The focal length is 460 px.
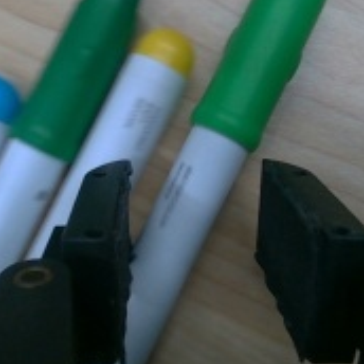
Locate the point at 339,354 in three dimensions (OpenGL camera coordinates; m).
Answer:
(0.025, -0.028, -0.077)

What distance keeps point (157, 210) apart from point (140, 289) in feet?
0.060

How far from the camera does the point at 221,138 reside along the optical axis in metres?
0.106

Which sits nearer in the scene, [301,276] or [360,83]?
[301,276]

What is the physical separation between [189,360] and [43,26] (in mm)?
95

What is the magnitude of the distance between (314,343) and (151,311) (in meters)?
0.041

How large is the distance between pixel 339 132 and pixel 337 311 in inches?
2.28

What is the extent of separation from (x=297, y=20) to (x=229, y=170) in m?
0.038

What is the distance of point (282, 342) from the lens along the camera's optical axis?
0.117 m

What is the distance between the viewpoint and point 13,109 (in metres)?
0.109

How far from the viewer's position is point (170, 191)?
107 millimetres

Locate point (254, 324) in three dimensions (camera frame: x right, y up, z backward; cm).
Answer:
(1.8, -3.6, -11.7)

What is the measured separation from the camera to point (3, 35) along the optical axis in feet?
0.393

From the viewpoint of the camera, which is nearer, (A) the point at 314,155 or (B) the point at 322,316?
(B) the point at 322,316

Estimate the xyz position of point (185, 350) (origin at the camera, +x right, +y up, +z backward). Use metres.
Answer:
(0.001, -0.042, -0.117)

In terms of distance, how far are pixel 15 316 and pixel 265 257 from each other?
5.1cm

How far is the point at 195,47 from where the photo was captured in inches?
4.69

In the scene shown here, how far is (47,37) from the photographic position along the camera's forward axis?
0.120 metres

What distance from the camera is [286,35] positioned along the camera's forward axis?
107mm

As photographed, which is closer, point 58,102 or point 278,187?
point 278,187

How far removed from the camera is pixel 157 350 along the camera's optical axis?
11.7 cm
